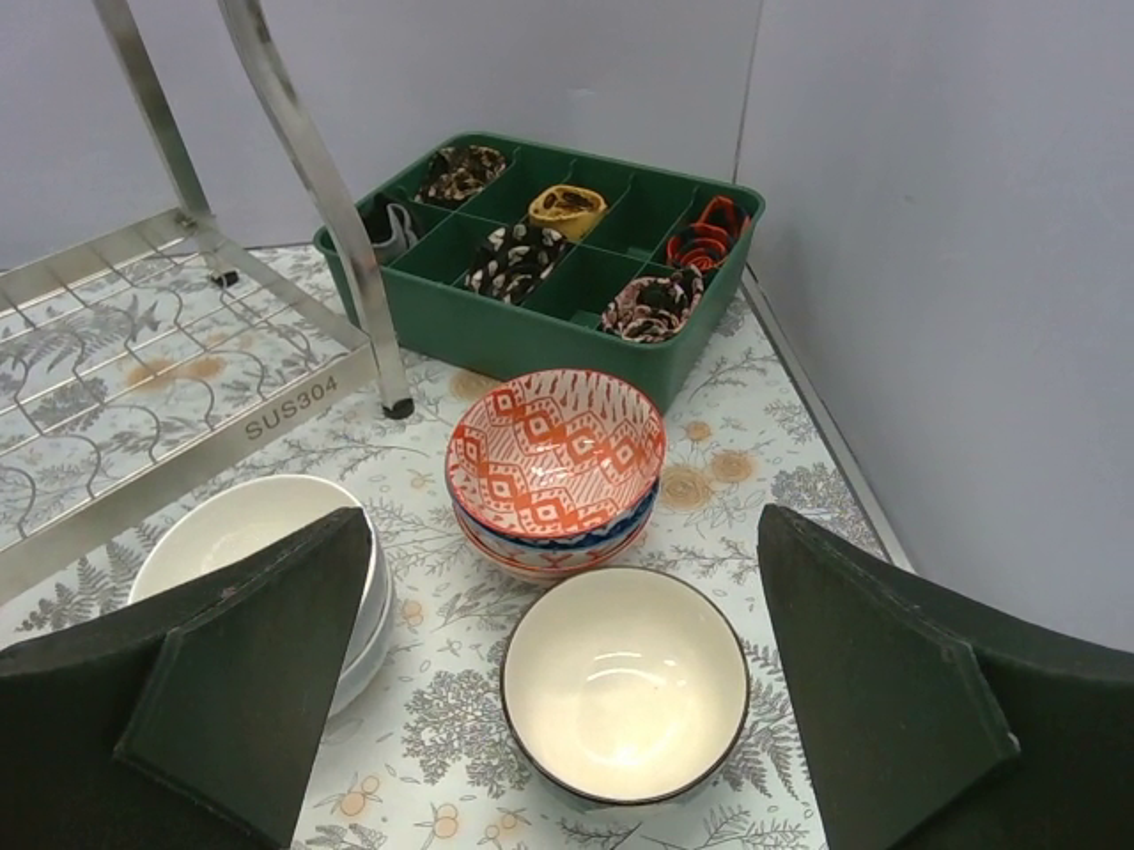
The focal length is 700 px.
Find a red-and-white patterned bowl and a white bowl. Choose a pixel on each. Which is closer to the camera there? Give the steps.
Red-and-white patterned bowl: pixel (557, 452), depth ≈ 42.4 cm
White bowl: pixel (624, 673), depth ≈ 36.0 cm
Comparison: 36.0 < 42.4
Answer: white bowl
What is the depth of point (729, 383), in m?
0.542
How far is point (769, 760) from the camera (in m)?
0.349
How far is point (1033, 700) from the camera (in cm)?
6.1
